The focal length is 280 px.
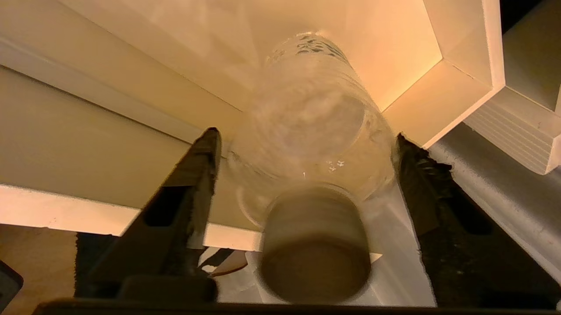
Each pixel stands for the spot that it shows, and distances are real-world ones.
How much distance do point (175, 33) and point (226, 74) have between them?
0.049 meters

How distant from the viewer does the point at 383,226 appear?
2.715ft

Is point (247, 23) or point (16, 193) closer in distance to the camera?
point (16, 193)

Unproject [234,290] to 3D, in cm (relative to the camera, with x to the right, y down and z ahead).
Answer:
(-17.9, 49.7, 104.8)

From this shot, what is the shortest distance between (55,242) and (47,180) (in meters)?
0.717

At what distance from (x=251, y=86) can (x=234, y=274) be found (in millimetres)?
992

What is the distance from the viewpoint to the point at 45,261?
65.9 cm

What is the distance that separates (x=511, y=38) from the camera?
0.972ft

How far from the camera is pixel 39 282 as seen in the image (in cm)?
69.4

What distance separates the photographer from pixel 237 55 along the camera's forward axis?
0.713 feet

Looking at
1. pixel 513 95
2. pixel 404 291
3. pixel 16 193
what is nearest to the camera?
pixel 16 193

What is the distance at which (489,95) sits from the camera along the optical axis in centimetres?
27.6

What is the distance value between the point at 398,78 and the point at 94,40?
278 millimetres

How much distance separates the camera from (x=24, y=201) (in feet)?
0.300

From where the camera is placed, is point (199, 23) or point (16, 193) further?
point (199, 23)

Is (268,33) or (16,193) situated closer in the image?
(16,193)

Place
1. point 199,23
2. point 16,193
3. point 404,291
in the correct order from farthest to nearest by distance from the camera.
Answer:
1. point 404,291
2. point 199,23
3. point 16,193

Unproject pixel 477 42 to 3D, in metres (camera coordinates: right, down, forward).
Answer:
(0.166, -0.098, 0.236)

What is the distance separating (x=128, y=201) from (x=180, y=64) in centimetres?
12.5

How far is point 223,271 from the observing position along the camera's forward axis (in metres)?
1.048

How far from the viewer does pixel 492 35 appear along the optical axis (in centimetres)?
22.0

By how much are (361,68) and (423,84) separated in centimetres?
9.0

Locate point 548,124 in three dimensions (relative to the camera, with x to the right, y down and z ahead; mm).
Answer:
(245, -31, 256)
